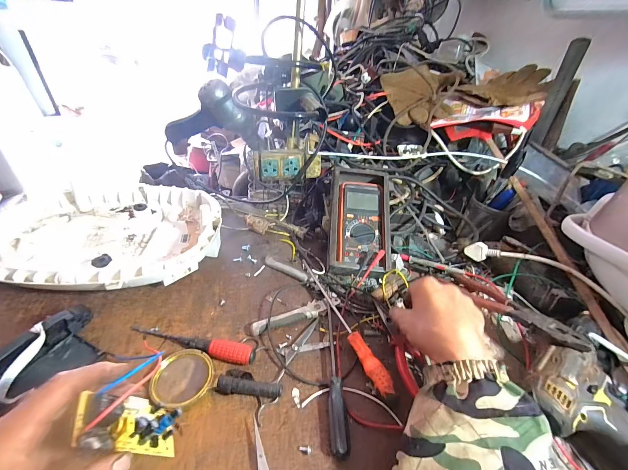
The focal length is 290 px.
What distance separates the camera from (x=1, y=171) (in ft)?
5.51

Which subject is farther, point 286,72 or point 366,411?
point 286,72

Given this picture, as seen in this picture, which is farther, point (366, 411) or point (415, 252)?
point (415, 252)

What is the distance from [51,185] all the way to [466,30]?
262.5cm

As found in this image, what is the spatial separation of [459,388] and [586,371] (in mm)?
189

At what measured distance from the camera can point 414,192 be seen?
0.65 m

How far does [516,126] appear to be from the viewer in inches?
23.91

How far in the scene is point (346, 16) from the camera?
1470 mm

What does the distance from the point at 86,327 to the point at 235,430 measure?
24.2cm

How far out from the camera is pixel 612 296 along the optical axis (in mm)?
404

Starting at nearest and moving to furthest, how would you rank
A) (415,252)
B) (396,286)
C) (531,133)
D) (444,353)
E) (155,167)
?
(444,353) → (396,286) → (415,252) → (531,133) → (155,167)

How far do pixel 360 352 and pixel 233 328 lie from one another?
0.583 ft

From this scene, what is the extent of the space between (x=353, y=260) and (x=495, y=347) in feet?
0.78

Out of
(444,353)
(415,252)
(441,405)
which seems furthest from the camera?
(415,252)

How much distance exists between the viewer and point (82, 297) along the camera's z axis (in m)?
0.42

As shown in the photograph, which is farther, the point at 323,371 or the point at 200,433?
the point at 323,371

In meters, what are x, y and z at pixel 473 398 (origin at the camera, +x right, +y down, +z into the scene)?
(0.135, 0.139, 0.248)

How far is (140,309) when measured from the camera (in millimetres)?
420

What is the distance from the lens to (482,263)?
532mm

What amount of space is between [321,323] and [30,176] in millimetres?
2574

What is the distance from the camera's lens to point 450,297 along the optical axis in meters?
0.34

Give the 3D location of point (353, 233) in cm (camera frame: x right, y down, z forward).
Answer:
(7.0, -0.2, 52.4)

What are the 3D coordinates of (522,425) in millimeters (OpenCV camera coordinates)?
(176, 161, 247)
